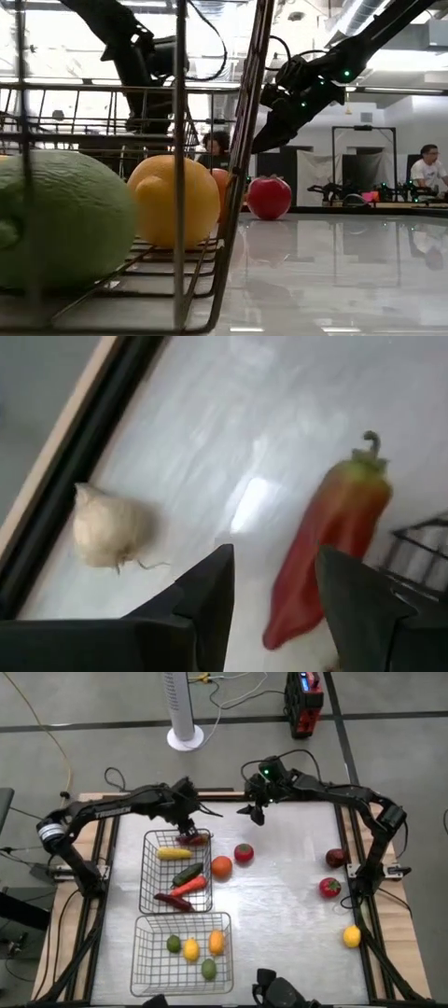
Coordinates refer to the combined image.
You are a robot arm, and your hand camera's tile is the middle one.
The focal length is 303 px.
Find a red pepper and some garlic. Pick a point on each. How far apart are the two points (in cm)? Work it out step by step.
Red pepper: pixel (327, 518), depth ≈ 16.7 cm
Garlic: pixel (110, 530), depth ≈ 17.4 cm
Difference in the image plane ≈ 12.3 cm
Depth difference = 17.4 - 16.7 = 0.7 cm
Distance = √(difference in the image plane² + depth difference²) = √(12.3² + 0.7²) = 12.3 cm
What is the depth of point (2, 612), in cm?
20.8
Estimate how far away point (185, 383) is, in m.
0.215
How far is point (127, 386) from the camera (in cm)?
21.3
